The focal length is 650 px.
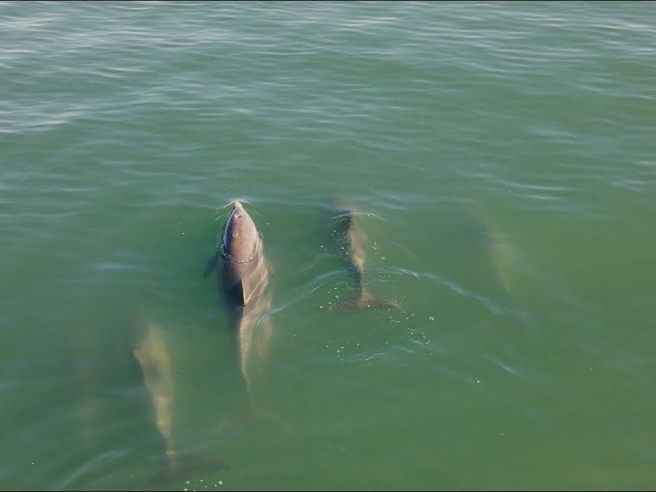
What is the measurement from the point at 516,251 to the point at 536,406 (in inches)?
184

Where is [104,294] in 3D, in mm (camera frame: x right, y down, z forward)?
(-4718, 1015, 13624)

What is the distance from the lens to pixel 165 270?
47.0 ft

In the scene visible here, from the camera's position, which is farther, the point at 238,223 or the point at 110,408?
the point at 238,223

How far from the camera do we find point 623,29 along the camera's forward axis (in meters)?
27.2

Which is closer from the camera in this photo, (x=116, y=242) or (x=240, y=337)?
(x=240, y=337)

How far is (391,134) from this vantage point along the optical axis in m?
19.8

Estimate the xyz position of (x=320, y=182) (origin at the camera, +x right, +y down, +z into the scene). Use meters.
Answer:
(-0.20, -1.71, 17.58)

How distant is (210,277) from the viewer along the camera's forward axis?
1404cm

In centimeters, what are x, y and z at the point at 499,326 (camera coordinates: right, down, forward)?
(336, 157, 1274)

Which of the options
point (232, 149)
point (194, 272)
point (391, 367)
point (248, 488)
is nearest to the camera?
point (248, 488)

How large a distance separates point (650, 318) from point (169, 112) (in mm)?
15217

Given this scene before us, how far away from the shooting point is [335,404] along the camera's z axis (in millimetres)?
11097

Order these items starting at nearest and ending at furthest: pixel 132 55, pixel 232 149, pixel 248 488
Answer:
pixel 248 488 < pixel 232 149 < pixel 132 55

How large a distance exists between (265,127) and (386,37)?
9218 mm

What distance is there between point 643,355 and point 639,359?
0.16m

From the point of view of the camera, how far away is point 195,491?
31.3 ft

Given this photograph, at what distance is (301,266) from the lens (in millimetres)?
14352

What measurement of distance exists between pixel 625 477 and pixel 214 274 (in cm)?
862

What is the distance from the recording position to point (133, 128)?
2009 cm

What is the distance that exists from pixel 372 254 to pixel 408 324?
2.45 meters

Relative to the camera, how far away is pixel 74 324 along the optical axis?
42.1 feet
